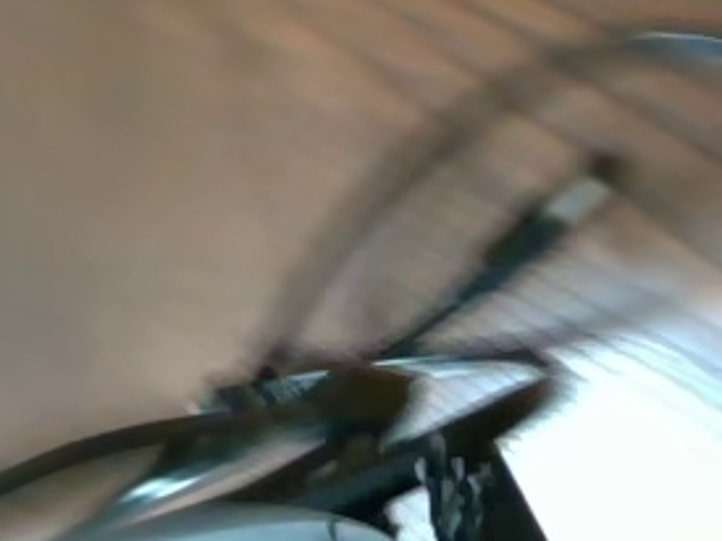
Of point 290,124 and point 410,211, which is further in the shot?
point 290,124

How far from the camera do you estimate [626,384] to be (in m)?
0.186

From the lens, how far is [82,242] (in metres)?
0.304

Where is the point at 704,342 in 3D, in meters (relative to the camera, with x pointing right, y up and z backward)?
(0.071, -0.015, -0.174)

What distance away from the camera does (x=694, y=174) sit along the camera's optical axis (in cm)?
17.3

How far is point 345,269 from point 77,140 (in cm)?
12.7

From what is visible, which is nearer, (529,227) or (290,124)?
(529,227)

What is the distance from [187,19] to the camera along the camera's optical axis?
264 mm

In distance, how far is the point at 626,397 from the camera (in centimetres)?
18.6

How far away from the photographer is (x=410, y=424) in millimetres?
222

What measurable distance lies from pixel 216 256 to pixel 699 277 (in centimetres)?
14.4

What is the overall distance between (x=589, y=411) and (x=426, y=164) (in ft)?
0.233

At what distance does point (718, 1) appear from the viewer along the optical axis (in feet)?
0.546

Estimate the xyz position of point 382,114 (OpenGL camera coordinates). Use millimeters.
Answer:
(6, 41, -221)

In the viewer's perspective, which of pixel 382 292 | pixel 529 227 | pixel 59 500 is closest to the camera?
pixel 529 227

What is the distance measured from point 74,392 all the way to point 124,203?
74 mm

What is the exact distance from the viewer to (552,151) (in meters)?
0.192

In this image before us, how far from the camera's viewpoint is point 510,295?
0.202 m

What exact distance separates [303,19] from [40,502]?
0.211m

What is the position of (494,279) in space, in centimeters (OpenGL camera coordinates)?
(3.2, -0.2, -20.4)

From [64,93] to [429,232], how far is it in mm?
162

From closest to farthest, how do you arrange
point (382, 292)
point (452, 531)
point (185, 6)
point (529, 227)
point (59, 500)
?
point (452, 531) → point (529, 227) → point (382, 292) → point (185, 6) → point (59, 500)

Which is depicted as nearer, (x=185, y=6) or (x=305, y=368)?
(x=305, y=368)
